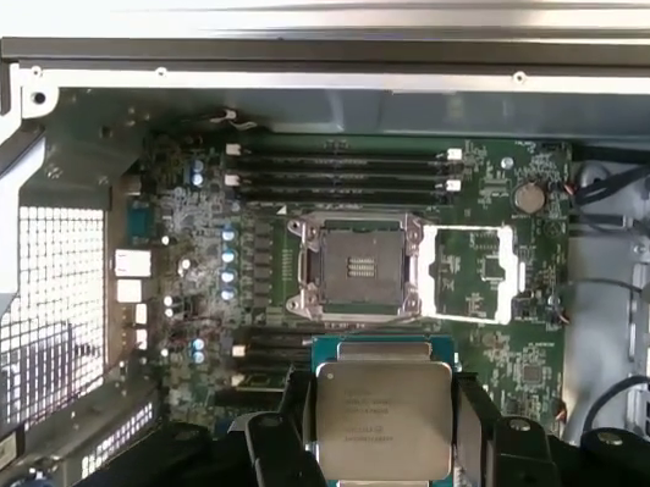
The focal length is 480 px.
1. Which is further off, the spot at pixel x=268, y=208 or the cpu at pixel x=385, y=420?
The spot at pixel x=268, y=208.
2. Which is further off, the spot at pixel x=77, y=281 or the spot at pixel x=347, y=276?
The spot at pixel x=347, y=276.
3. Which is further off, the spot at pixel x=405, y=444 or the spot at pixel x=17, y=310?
The spot at pixel x=17, y=310.
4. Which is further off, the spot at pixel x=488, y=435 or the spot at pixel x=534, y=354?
The spot at pixel x=534, y=354.
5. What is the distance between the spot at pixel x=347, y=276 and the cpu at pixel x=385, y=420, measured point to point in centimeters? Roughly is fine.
19 cm.
